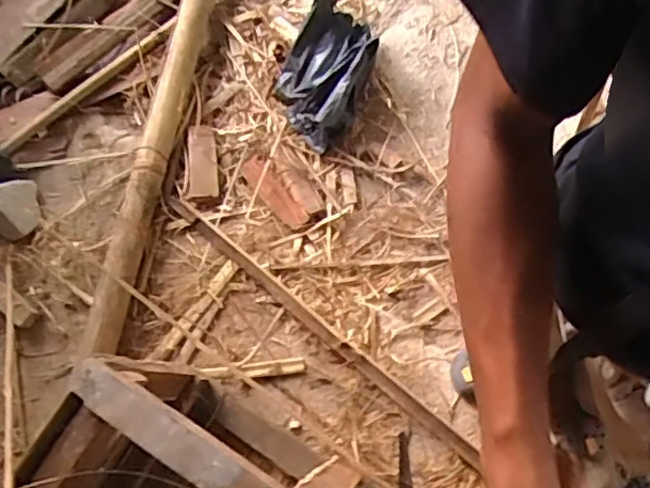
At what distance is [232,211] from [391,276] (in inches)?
15.43

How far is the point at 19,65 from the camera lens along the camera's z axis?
1.551 metres

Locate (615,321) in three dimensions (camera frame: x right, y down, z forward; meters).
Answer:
(0.207, 0.056, 0.448)

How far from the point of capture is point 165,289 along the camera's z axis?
56.85 inches

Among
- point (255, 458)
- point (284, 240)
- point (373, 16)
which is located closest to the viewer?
point (255, 458)

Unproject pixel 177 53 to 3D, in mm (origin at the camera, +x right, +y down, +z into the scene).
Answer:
(-376, -487, 1659)

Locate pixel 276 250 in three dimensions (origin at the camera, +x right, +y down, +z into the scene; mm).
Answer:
(-108, 15, 1460)

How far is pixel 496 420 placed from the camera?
41.0 centimetres

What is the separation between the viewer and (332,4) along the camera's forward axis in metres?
1.561

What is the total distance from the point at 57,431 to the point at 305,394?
531mm

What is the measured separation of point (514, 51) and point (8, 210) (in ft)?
4.649

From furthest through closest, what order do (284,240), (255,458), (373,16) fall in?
1. (373,16)
2. (284,240)
3. (255,458)

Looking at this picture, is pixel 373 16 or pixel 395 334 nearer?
pixel 395 334

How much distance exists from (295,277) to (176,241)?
281 millimetres

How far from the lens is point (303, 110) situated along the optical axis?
4.965 feet

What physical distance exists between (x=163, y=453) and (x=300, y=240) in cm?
65.6

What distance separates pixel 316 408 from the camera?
135.6 cm

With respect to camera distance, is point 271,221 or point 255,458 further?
point 271,221

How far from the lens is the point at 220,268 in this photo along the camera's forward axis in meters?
1.452

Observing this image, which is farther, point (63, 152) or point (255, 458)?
point (63, 152)

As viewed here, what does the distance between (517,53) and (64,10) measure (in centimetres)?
154.2

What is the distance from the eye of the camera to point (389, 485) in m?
1.249

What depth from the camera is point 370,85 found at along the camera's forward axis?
4.926 ft
